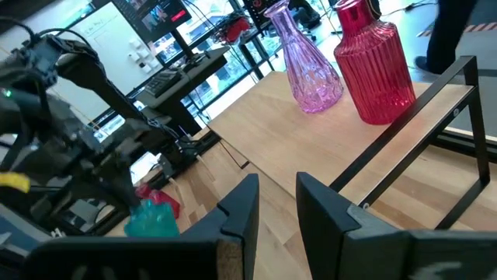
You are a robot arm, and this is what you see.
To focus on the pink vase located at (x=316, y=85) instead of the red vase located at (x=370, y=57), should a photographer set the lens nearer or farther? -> Farther
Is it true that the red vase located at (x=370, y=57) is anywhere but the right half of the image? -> No
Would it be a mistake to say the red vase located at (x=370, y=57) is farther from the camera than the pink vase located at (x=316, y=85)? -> Yes
